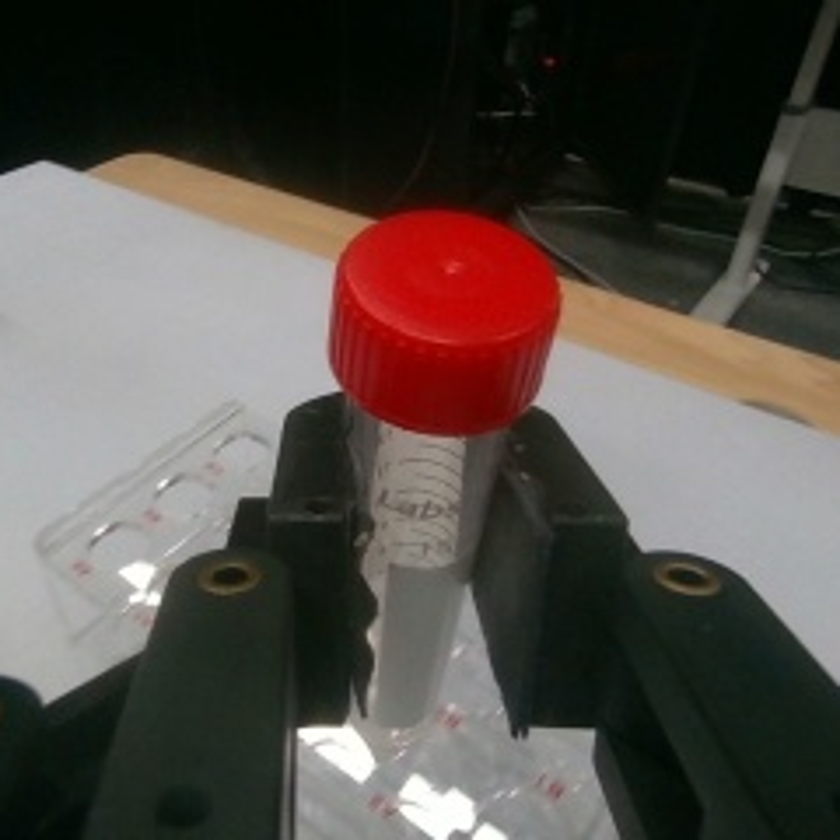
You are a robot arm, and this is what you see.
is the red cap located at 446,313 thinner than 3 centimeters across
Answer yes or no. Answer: yes
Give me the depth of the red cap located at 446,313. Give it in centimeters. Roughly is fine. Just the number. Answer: 6
